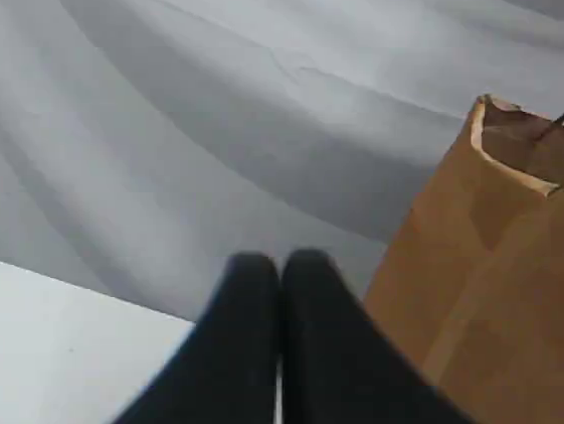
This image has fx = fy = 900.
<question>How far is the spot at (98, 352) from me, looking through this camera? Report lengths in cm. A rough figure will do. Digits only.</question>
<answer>62</answer>
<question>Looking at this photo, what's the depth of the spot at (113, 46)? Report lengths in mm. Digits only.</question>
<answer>1121</answer>
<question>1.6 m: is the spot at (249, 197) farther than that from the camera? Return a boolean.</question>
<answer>false</answer>
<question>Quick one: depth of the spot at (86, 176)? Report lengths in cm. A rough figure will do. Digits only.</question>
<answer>117</answer>
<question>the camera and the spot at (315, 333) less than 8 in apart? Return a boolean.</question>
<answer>true</answer>
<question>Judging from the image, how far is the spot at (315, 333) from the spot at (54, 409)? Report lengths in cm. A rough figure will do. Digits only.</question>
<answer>48</answer>
